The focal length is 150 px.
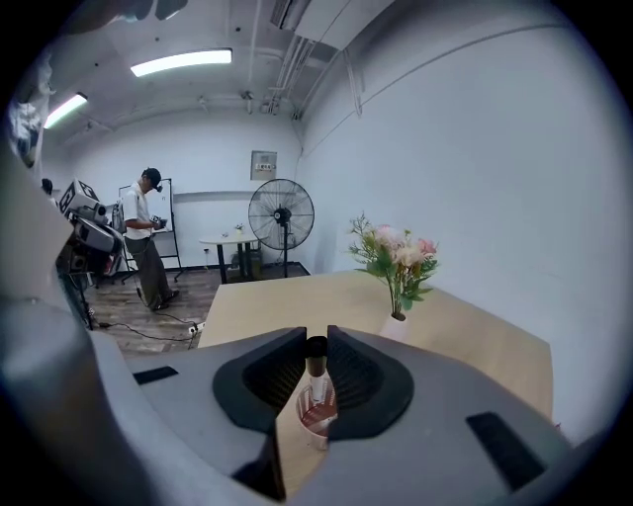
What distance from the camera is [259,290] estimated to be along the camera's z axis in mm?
603

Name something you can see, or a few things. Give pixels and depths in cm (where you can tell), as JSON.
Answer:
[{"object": "pinkish round pen holder", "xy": [316, 418]}, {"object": "person", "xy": [148, 242]}, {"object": "standing fan", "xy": [280, 216], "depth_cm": 162.0}]

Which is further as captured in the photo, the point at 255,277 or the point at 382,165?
the point at 255,277

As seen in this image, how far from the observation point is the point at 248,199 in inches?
96.32

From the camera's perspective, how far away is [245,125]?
203.4 cm

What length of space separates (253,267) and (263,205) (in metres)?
1.325

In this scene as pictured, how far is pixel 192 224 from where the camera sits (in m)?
2.164

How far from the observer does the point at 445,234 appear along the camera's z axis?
1.997 ft

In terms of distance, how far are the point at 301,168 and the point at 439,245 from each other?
2592 mm

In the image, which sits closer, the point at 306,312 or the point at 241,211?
the point at 306,312

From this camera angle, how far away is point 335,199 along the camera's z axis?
156.0 centimetres

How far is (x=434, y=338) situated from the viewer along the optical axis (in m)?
0.342

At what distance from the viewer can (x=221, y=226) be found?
2.381m

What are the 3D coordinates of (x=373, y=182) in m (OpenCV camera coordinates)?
(0.423, -0.531, 1.043)

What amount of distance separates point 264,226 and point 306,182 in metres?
1.224

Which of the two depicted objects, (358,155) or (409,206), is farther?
(358,155)

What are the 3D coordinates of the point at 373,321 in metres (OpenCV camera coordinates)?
(0.179, 0.225, 0.441)

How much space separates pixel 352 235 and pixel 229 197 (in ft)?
7.340
